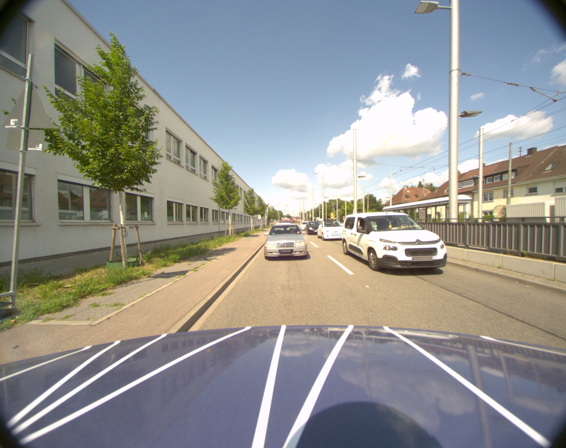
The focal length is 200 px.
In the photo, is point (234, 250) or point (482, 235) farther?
point (234, 250)

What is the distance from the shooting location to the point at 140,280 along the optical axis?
5.00 m

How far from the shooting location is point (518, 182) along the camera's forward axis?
87.5ft

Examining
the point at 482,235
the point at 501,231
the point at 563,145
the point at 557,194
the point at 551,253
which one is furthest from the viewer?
the point at 563,145

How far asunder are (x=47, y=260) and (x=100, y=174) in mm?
5007

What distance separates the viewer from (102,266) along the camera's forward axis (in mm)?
6749

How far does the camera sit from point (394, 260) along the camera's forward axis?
506 cm

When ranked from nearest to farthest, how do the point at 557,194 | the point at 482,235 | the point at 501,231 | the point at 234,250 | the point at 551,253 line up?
the point at 551,253 < the point at 501,231 < the point at 482,235 < the point at 234,250 < the point at 557,194

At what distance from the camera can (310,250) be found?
10.9 m

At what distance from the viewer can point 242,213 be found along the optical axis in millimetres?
38476

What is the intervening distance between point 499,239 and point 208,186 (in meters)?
22.2

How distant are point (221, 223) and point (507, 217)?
24757 millimetres

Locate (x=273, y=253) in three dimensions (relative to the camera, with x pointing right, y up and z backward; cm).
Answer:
(-39, -100, -743)

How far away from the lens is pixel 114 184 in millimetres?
5125

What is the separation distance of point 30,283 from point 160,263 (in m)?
2.70

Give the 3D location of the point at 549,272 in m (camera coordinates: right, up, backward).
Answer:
(5.54, -0.96, -4.16)

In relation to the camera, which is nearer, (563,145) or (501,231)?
(501,231)

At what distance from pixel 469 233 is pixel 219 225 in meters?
23.7

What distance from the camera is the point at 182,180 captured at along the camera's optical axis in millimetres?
16258

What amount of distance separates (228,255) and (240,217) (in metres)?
28.4

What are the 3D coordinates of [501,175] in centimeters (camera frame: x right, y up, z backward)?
(3278, 771, -3001)

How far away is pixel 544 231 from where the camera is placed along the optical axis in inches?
172

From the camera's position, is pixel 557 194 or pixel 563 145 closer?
pixel 557 194
